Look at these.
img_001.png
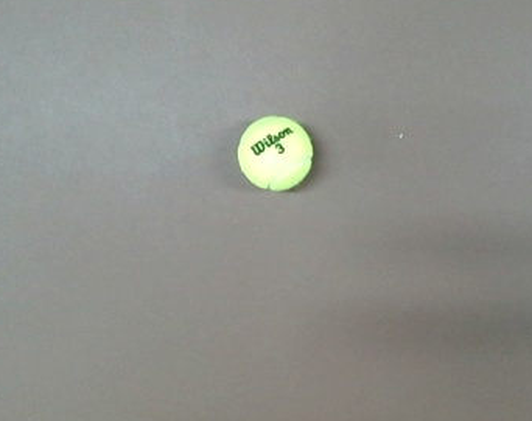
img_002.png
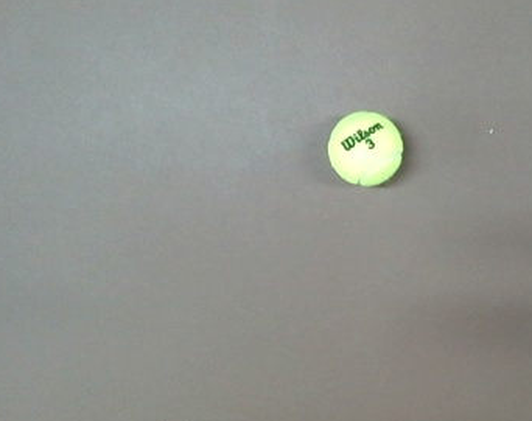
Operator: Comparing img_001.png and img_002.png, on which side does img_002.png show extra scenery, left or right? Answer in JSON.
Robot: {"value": "left"}
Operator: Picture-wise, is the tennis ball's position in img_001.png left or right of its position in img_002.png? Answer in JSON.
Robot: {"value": "left"}
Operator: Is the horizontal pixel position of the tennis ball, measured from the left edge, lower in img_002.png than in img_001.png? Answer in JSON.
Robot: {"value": "no"}
